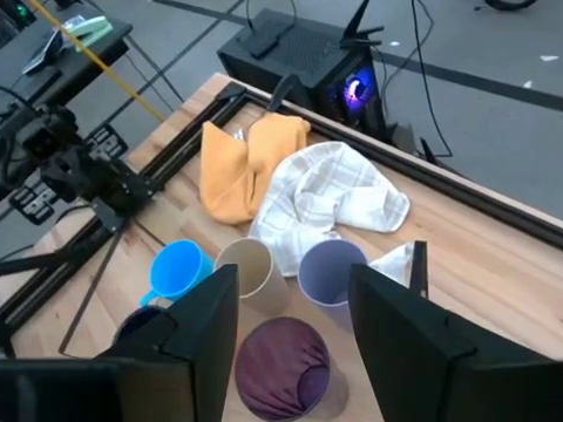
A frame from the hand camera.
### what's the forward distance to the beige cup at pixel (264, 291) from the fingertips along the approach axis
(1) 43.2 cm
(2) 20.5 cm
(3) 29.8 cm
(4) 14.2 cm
3

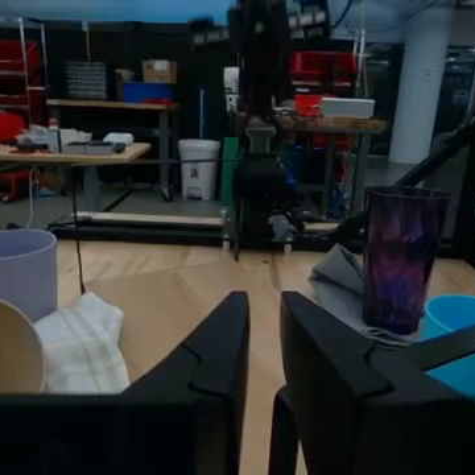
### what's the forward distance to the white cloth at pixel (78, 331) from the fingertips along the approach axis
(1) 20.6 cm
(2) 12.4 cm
1

